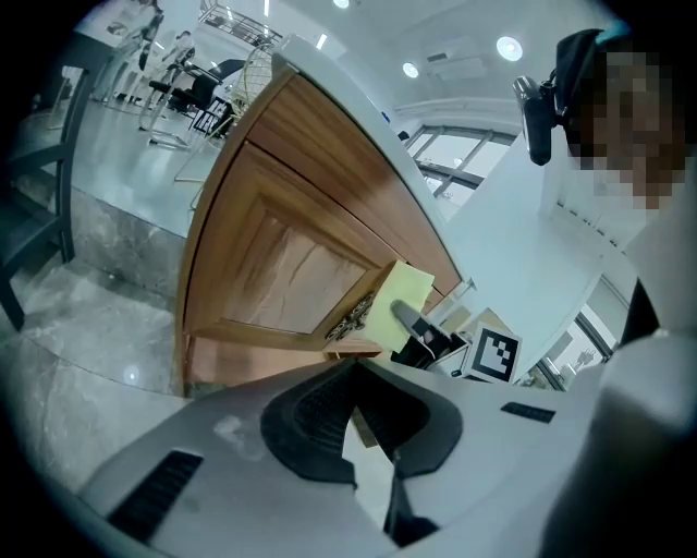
- distance camera to point 489,234: 208.7 centimeters
- distance camera to point 297,215: 16.4 centimeters
- distance camera to point 486,176: 251.9 centimeters
- distance camera to point 214,282: 16.7 centimeters
- distance camera to point 437,194: 329.7 centimeters
- distance camera to point 382,237: 22.5 centimeters
- point 437,194 / point 489,234 distance: 174.5 centimeters
